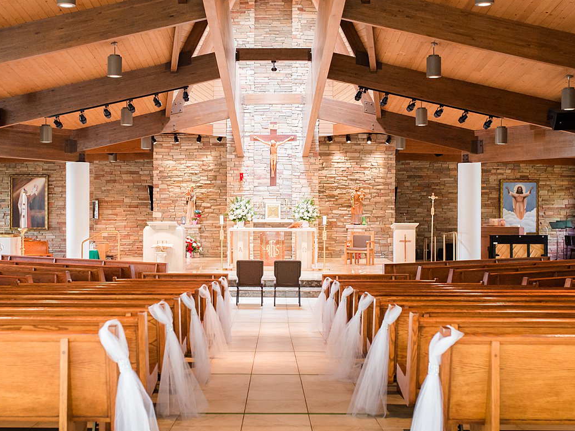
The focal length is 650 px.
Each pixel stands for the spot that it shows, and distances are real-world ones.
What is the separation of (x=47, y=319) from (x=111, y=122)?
1102 centimetres

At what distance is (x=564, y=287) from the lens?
8.30 metres

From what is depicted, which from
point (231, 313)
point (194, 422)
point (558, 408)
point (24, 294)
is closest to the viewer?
point (558, 408)

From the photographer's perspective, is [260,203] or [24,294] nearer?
[24,294]

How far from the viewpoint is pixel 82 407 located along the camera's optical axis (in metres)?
3.55

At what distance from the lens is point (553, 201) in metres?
20.7

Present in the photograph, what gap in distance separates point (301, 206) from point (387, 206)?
11.8 feet

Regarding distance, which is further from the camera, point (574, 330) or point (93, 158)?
point (93, 158)

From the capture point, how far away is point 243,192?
17.3m

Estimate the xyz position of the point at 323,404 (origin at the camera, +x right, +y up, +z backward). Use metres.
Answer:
(0.29, -1.49, -5.20)

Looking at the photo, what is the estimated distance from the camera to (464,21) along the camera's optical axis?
8.35 meters

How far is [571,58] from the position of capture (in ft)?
27.3

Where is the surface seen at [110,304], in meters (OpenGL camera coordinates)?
(-1.39, -0.70, -5.07)

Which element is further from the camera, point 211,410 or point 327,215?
point 327,215

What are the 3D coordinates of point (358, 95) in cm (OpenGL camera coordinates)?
(131, 224, -1205)

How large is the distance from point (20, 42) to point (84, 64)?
7.59ft

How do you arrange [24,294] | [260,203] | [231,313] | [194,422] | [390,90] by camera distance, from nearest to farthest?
1. [194,422]
2. [24,294]
3. [231,313]
4. [390,90]
5. [260,203]

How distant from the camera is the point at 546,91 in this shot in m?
10.9

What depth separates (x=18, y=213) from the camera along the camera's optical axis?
20.0 meters

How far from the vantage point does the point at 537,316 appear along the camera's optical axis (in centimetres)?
467

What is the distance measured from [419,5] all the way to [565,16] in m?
1.75

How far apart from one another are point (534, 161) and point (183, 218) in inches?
425

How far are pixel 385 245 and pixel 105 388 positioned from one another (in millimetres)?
15328
